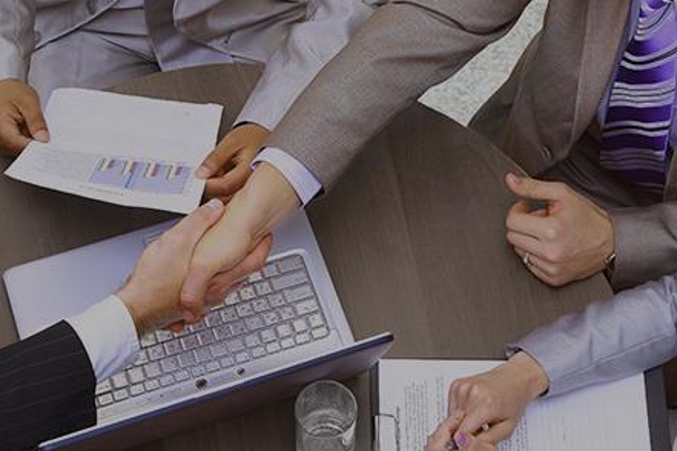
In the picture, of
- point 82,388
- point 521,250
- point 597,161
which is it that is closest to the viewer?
point 82,388

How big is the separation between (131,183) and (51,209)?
140 millimetres

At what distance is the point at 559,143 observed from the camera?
2.07 m

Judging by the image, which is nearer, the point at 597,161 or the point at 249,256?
the point at 249,256

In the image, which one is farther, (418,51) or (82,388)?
(418,51)

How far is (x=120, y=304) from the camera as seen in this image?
1.56 m

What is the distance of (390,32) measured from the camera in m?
1.87

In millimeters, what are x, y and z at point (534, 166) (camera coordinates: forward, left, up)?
(2149, -320, 97)

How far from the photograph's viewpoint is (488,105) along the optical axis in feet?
7.53

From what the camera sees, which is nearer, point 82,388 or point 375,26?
point 82,388

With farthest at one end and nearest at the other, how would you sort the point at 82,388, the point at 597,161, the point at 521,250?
1. the point at 597,161
2. the point at 521,250
3. the point at 82,388

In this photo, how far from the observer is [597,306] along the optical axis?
66.5 inches

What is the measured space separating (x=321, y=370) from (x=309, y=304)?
0.70 ft

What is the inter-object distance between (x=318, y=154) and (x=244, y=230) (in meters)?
0.17

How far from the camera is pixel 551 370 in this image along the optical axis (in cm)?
163

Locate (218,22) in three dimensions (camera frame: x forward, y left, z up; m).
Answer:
(2.23, 0.21, 0.35)

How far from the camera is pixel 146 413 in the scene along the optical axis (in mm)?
1411

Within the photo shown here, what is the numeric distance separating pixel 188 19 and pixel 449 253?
695 millimetres

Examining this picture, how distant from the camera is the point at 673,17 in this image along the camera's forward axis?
184 cm

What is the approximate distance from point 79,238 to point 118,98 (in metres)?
0.23

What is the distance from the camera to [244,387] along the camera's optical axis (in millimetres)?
1463

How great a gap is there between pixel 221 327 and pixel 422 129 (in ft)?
1.51

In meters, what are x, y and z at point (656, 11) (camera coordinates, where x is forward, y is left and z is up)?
(1.84, -0.45, 0.30)
